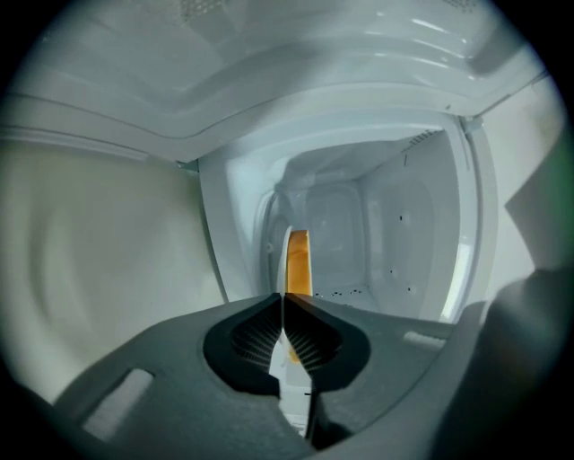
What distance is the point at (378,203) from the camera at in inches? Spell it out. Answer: Ten inches.
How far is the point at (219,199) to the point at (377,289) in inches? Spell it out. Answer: Fourteen inches.
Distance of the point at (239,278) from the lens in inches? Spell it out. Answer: Five inches.
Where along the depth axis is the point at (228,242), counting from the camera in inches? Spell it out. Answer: Five inches.
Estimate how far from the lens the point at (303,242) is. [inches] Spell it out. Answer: Six inches.
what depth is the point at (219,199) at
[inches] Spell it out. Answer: Four inches.
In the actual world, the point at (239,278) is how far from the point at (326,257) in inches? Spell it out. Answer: Eleven inches.
